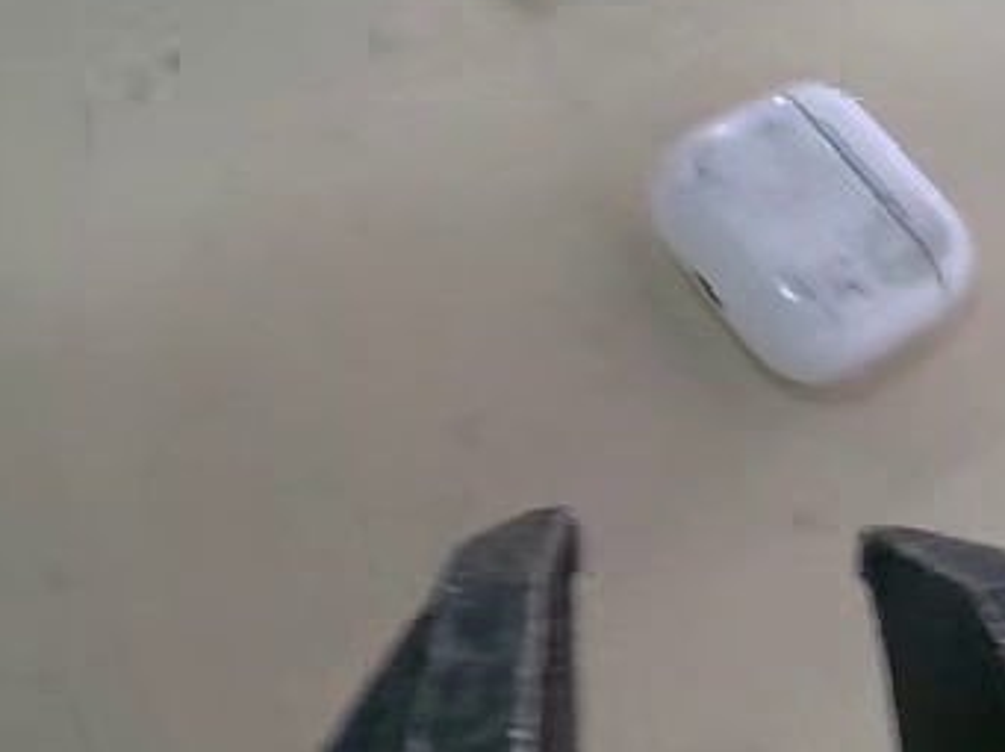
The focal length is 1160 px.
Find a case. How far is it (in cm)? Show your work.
Position in the image: (811, 234)
Edges: (717, 116), (906, 347)
Apparent span = √((906 - 717)² + (347 - 116)²) = 298 px
Physical span ≈ 5.3 cm
Distance = focal length · physical span / apparent span = 1160 · 5.3 / 298 = 20.6 cm
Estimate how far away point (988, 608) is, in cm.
7.6
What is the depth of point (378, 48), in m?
0.213
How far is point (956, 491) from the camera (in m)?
0.185
